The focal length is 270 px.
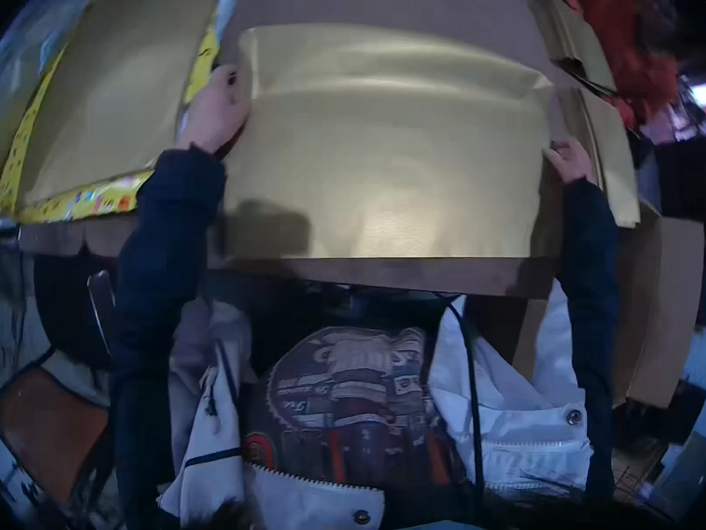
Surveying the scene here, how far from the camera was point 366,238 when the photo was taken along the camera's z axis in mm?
329

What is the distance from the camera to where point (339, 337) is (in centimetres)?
28.0

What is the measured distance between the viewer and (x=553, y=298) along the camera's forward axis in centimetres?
28.7

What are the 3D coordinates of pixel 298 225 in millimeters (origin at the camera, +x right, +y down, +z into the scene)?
(-66, -48, 320)

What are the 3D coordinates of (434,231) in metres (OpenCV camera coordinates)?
(0.105, -0.043, 0.335)

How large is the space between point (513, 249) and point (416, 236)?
15.2 centimetres

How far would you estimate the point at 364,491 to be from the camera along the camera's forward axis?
126 mm

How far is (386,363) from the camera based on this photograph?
214 mm

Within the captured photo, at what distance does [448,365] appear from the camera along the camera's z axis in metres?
0.219

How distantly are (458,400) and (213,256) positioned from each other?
310 mm

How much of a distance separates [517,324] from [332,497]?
545mm

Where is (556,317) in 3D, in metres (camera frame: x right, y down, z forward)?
(0.253, 0.065, 0.262)

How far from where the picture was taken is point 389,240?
33.1 centimetres

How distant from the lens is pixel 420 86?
0.316 meters

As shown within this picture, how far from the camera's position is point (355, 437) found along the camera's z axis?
159 millimetres
